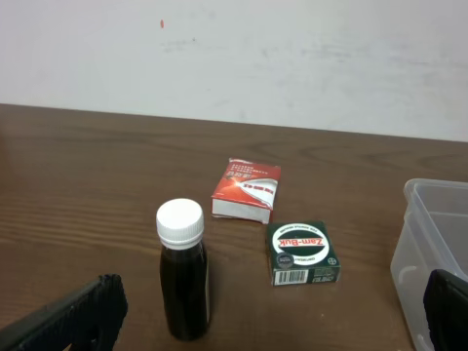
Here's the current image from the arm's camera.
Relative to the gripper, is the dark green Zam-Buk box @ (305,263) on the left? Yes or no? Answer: no
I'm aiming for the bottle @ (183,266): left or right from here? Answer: left
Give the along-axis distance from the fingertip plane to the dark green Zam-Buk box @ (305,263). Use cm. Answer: 15.5 centimetres
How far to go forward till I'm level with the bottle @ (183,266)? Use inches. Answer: 3.5 inches
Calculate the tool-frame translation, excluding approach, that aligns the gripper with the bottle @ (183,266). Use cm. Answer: left: 5.5 centimetres, down: 7.2 centimetres
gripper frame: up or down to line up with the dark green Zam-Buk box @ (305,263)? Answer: down
